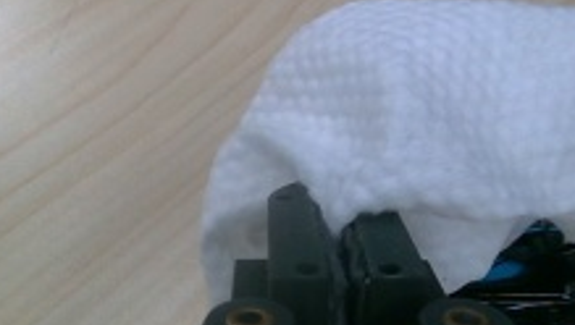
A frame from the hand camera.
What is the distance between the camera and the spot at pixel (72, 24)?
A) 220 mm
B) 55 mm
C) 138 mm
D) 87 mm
A

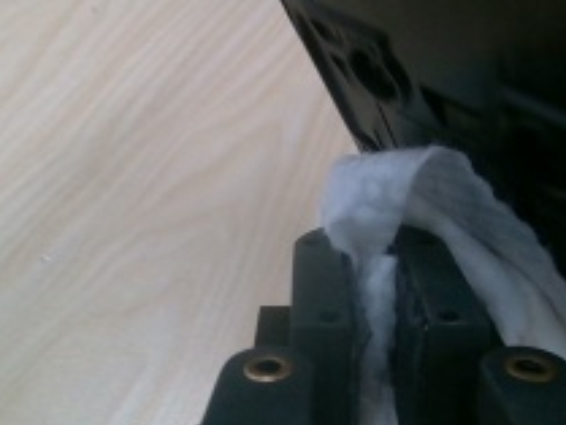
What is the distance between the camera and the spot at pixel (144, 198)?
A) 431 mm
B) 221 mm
B

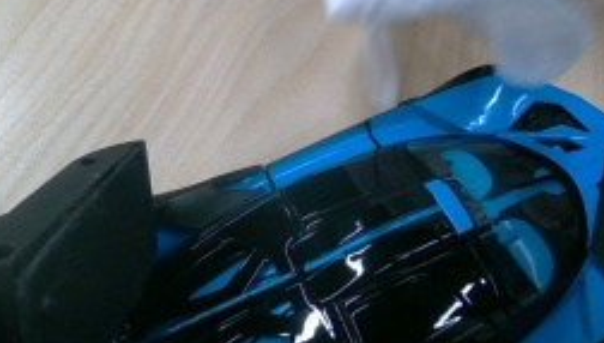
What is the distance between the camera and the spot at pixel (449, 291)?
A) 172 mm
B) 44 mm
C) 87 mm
C

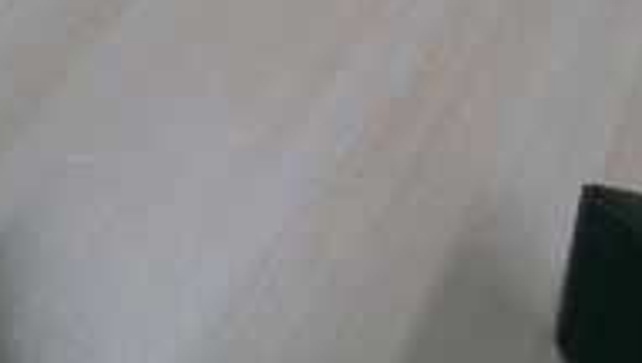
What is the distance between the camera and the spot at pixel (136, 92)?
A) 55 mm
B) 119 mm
B

